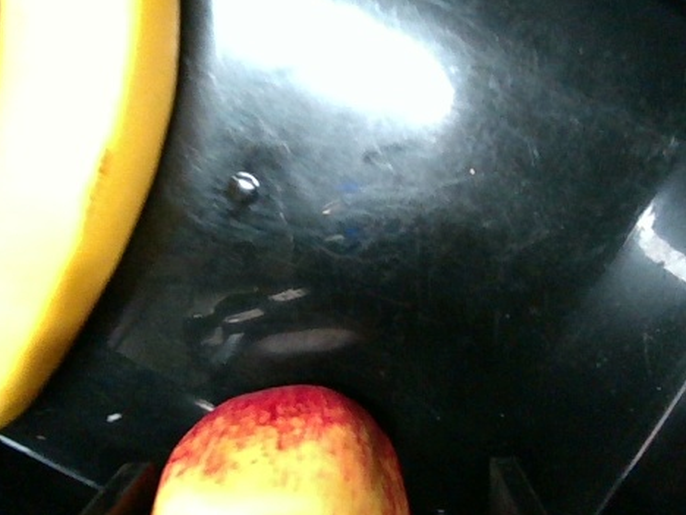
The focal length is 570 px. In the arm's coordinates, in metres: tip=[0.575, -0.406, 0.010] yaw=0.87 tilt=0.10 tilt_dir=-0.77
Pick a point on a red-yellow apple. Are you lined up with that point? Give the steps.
Red-yellow apple: at (277, 502)
Spot straight below the gripper: (326, 473)
Error right in the image: about -0.007 m
Error up in the image: about 0.018 m, after correcting for the viewing angle (in raw pixels, the point is below the landing spot)
Image right, in the arm's axes = (cos(yaw), sin(yaw)) = (cos(0.87), sin(0.87)) = (0.645, 0.764)
Image up, in the arm's axes = (-sin(yaw), cos(yaw)) = (-0.764, 0.645)
Move = error right * image right + error up * image up = -0.007 * (0.645, 0.764) + 0.018 * (-0.764, 0.645) = (-0.018, 0.006) m
Target = tip + move = (0.575, -0.406) + (-0.018, 0.006) = (0.557, -0.400) m
Length of the move = sqrt((-0.018)^2 + 0.006^2) = 0.019 m
Lined up (within 0.02 m)? 0.019 < 0.02, so yes
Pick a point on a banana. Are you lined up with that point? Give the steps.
Banana: at (50, 194)
Spot straight below the gripper: (326, 473)
Error right in the image: about -0.060 m
Error up in the image: about 0.084 m
Image right, in the arm's axes = (cos(yaw), sin(yaw)) = (cos(0.87), sin(0.87)) = (0.645, 0.764)
Image up, in the arm's axes = (-sin(yaw), cos(yaw)) = (-0.764, 0.645)
Move = error right * image right + error up * image up = -0.060 * (0.645, 0.764) + 0.084 * (-0.764, 0.645) = (-0.103, 0.008) m
Target = tip + move = (0.575, -0.406) + (-0.103, 0.008) = (0.472, -0.398) m
Length of the move = sqrt((-0.103)^2 + 0.008^2) = 0.103 m
Lined up (within 0.02 m)? 0.103 >= 0.02, so no
